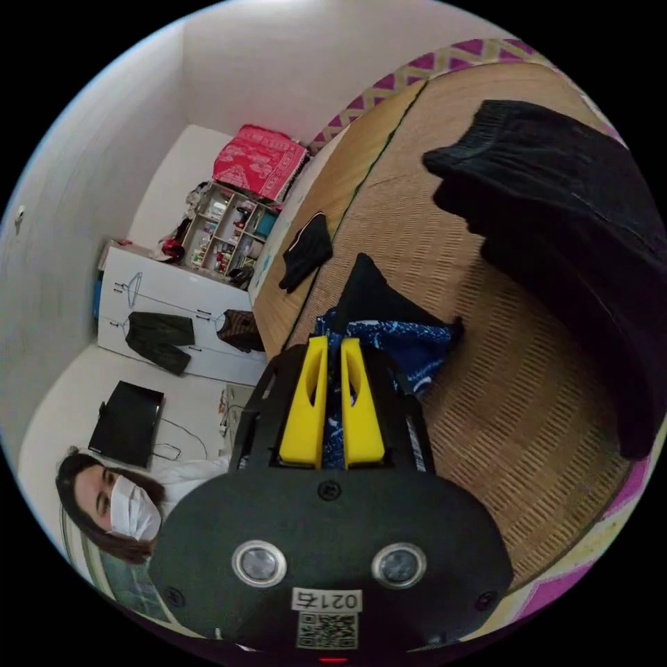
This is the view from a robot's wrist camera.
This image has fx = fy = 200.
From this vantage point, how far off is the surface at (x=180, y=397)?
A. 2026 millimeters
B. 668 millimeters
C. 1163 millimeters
A

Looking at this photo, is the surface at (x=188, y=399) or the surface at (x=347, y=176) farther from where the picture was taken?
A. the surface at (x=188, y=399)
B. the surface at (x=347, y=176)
A

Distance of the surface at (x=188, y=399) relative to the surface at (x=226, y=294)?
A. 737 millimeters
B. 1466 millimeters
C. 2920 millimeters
B

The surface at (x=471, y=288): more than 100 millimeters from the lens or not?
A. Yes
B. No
A

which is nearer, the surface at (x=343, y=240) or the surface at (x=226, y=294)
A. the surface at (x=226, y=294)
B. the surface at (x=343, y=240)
B

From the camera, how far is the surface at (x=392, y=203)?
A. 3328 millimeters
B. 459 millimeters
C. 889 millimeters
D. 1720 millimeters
B

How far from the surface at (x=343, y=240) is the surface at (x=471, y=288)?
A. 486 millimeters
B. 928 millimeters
A

